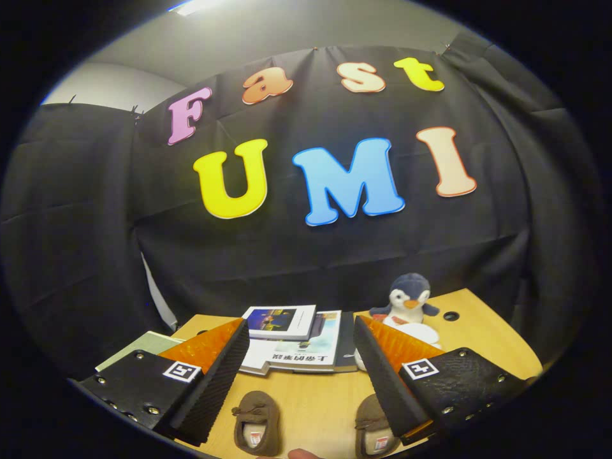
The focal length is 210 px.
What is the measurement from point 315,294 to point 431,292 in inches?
18.05

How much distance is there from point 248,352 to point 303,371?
147 millimetres

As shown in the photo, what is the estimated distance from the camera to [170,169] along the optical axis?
0.800m

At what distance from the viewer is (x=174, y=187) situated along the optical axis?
31.65 inches

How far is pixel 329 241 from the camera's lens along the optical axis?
723 millimetres

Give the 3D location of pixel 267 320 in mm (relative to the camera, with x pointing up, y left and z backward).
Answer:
(-296, 110, -539)

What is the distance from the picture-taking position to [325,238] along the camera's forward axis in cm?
72.4

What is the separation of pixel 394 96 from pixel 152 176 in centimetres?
117.2

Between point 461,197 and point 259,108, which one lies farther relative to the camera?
point 259,108

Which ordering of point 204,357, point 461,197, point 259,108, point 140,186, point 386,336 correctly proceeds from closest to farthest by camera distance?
1. point 204,357
2. point 386,336
3. point 461,197
4. point 259,108
5. point 140,186

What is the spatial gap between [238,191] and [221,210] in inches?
4.33

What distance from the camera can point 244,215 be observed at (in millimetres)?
762

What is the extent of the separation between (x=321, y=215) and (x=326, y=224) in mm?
41

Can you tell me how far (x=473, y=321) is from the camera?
0.411 meters

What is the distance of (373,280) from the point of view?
0.712 metres

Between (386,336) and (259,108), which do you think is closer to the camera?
(386,336)

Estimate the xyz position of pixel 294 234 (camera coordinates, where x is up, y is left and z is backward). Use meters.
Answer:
(-0.019, 0.042, -0.742)

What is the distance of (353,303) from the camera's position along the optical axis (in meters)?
0.739

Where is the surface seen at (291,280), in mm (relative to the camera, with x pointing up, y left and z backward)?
(-223, 54, -770)

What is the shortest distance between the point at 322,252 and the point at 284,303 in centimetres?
29.5

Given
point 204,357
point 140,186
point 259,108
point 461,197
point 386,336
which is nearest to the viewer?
point 204,357

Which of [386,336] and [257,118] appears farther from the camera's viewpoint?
[257,118]

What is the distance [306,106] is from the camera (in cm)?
67.2
